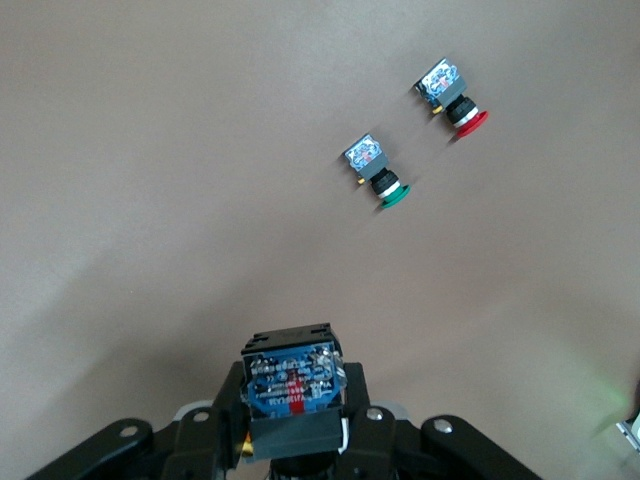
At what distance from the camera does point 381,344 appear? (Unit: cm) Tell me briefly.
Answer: The distance from the camera to point 381,344 is 49.1 cm.
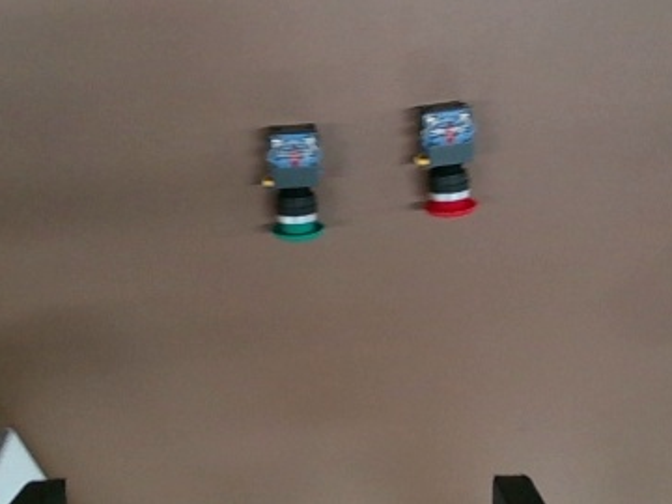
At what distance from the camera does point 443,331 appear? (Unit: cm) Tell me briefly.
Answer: The distance from the camera to point 443,331 is 58.9 cm.
